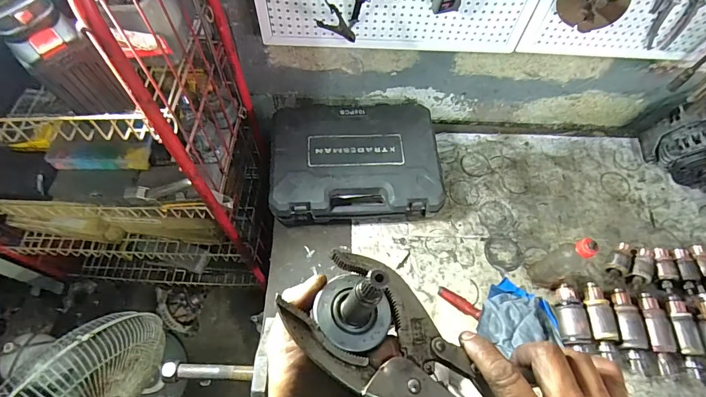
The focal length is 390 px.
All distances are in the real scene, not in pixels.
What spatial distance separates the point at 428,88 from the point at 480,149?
0.665ft

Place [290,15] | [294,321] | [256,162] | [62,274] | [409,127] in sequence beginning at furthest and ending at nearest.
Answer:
1. [62,274]
2. [256,162]
3. [409,127]
4. [290,15]
5. [294,321]

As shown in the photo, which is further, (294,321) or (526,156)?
(526,156)

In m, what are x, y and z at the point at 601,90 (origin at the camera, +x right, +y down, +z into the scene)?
(0.593, -0.257, 0.938)

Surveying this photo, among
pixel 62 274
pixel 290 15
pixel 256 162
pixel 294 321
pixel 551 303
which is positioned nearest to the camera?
pixel 294 321

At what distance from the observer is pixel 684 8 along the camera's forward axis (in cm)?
68.9

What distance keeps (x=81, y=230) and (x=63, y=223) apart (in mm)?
43

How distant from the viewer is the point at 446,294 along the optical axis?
791 mm

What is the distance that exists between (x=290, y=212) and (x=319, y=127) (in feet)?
0.71

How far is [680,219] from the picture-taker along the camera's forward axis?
0.91 metres

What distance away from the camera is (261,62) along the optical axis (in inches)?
34.05

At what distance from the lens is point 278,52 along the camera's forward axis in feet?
2.75

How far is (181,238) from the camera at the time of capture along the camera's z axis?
101.7 centimetres

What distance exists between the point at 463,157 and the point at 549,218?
24.1 centimetres

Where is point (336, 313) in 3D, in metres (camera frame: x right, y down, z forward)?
(-0.012, 0.086, 0.291)

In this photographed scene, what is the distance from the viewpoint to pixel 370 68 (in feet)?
2.90

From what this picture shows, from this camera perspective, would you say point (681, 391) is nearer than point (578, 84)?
Yes

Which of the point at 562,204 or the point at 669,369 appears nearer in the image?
the point at 669,369

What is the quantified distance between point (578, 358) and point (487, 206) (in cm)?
64.9

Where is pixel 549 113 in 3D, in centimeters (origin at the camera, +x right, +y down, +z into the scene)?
(51.1, -22.2, 101.9)

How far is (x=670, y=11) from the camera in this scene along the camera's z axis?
693 millimetres

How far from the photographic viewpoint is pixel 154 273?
1323mm

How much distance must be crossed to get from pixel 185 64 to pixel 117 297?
2.941ft
